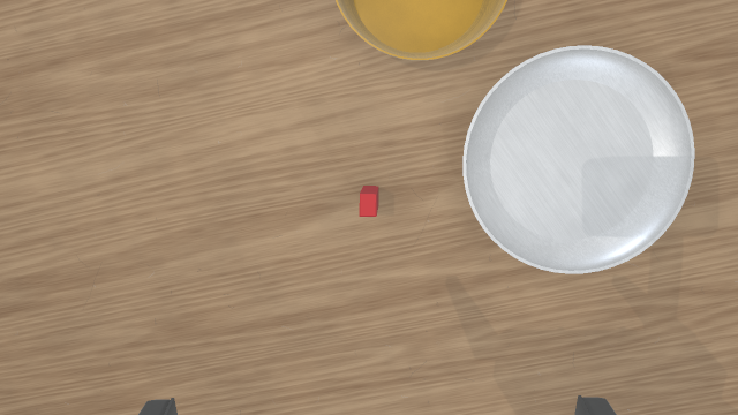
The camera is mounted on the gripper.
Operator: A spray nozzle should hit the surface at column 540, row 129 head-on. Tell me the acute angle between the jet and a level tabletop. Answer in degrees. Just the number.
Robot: 90
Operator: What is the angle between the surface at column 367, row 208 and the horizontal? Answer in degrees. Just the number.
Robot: 0
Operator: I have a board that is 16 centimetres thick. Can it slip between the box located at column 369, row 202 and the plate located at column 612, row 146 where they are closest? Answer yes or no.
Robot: No
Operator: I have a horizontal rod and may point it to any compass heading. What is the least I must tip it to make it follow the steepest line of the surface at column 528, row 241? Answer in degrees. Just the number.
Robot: 26
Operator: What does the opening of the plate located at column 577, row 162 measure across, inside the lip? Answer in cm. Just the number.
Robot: 19
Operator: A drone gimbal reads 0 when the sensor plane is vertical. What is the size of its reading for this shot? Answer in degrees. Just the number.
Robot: 81
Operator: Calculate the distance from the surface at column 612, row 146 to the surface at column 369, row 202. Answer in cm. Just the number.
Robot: 22
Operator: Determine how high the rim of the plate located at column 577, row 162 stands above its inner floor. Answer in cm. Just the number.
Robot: 2
